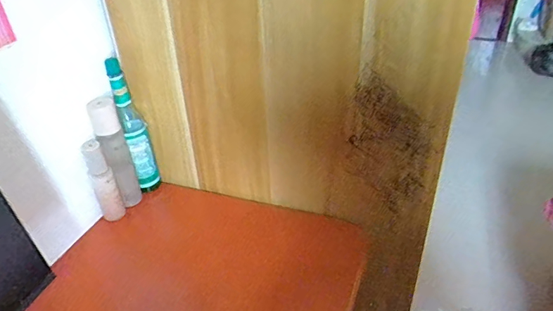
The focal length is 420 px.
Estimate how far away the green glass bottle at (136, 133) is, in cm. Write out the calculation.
Endpoints: (113, 56), (153, 190)
Physical size ≈ 23.9 cm
Size in the image = √((153 - 113)² + (190 - 56)²) = 140 px
Distance from the camera = focal length · physical size / size in the image = 420 · 23.9 / 140 = 71.7 cm
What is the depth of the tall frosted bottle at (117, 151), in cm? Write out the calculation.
Endpoints: (97, 97), (133, 206)
Physical size ≈ 18.9 cm
Size in the image = √((133 - 97)² + (206 - 97)²) = 115 px
Distance from the camera = focal length · physical size / size in the image = 420 · 18.9 / 115 = 69.0 cm
